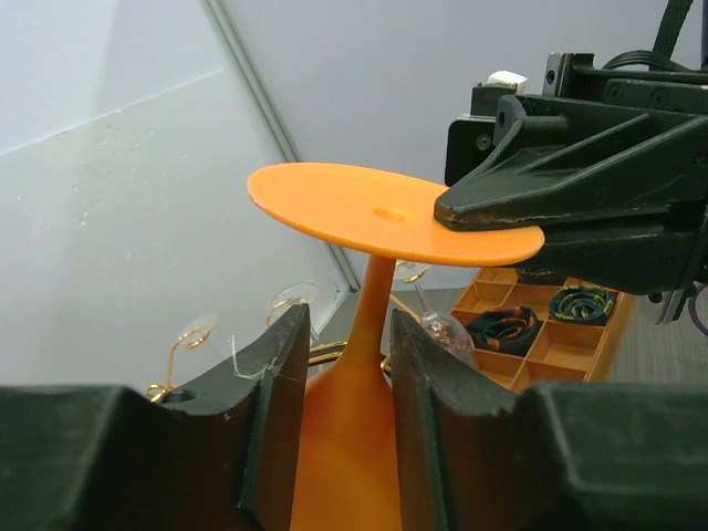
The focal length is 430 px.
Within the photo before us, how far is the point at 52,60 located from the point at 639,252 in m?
0.771

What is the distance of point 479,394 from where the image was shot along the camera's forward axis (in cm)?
7.5

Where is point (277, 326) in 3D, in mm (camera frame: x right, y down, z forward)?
(-21, 16, 121)

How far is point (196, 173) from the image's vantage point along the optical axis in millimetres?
796

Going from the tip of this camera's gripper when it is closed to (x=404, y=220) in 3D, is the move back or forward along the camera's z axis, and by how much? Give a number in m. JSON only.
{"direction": "back", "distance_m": 0.049}

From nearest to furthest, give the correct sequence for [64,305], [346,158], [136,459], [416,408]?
[136,459], [416,408], [64,305], [346,158]

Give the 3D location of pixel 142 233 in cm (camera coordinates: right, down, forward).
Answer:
(-34.8, -5.5, 70.7)

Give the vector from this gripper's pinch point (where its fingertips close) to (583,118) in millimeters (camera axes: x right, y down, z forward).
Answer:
(84, -70, 4)

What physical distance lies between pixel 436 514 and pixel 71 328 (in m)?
0.684

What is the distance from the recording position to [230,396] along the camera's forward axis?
0.240 ft

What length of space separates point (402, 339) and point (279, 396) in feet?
0.128

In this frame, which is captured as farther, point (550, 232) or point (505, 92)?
point (505, 92)

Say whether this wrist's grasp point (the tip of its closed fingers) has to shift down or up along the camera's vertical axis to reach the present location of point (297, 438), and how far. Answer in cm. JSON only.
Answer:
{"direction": "down", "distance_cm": 2.9}

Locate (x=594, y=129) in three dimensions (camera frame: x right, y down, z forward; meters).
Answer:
(0.084, -0.048, 0.151)

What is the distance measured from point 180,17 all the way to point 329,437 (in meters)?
0.895

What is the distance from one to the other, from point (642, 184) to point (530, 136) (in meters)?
0.047

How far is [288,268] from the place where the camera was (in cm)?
96.6

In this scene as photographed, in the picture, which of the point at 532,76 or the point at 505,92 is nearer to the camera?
the point at 505,92

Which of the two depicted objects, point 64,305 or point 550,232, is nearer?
point 550,232

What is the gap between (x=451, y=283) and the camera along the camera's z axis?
94.1cm

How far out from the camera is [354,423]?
12.4 cm

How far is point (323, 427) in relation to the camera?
12.5 centimetres

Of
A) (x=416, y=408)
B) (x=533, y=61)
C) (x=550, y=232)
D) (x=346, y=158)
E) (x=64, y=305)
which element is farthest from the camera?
(x=346, y=158)

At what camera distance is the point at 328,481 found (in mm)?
124

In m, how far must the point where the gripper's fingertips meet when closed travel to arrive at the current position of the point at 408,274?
0.309

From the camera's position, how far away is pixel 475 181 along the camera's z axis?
0.118m

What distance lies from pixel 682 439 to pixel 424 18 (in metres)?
0.786
